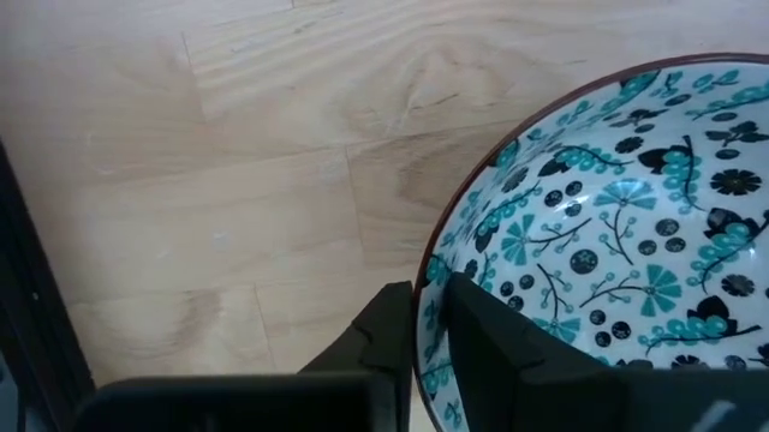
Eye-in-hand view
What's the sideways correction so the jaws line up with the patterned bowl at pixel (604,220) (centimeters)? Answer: 6.1 to the right
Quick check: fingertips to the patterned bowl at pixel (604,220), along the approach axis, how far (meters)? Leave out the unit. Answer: 0.022
